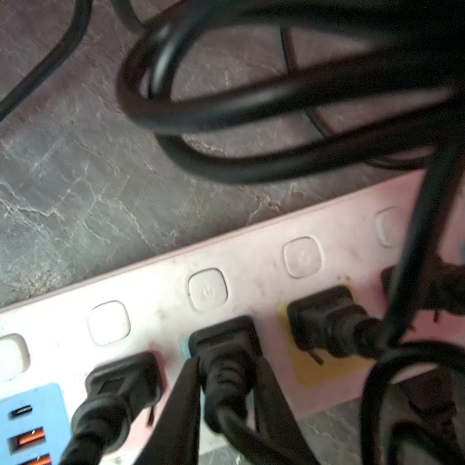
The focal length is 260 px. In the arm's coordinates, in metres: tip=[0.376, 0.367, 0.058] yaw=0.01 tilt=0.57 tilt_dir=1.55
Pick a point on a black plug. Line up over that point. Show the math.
Black plug: at (225, 342)
Where the gripper would land: (228, 376)
Offset right in the picture ≈ -0.001 m
Offset up in the picture ≈ 0.012 m
Picture right, in the arm's axes = (cos(yaw), sin(yaw)) = (cos(0.01), sin(0.01)) = (1.000, 0.010)
Picture up, in the arm's axes = (-sin(yaw), cos(yaw)) = (-0.010, 1.000)
Move = offset right · picture right + offset up · picture up = -0.001 · (1.000, 0.010) + 0.012 · (-0.010, 1.000) = (-0.001, 0.012) m
New position = tip + move = (0.376, 0.367) + (-0.001, 0.012) = (0.375, 0.379) m
Distance to move = √((-0.001)² + 0.012²) = 0.012 m
Already lined up (within 0.02 m)? 0.012 < 0.02, so yes
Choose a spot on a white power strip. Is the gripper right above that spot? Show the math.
White power strip: at (222, 282)
Where the gripper would land: (228, 376)
Offset right in the picture ≈ -0.002 m
Offset up in the picture ≈ 0.031 m
Picture right, in the arm's axes = (cos(yaw), sin(yaw)) = (cos(0.01), sin(0.01)) = (1.000, 0.010)
Picture up, in the arm's axes = (-sin(yaw), cos(yaw)) = (-0.010, 1.000)
Move = offset right · picture right + offset up · picture up = -0.002 · (1.000, 0.010) + 0.031 · (-0.010, 1.000) = (-0.002, 0.031) m
New position = tip + move = (0.376, 0.367) + (-0.002, 0.031) = (0.374, 0.398) m
Distance to move = √((-0.002)² + 0.031²) = 0.031 m
Lined up (within 0.02 m)? 0.031 ≥ 0.02, so no
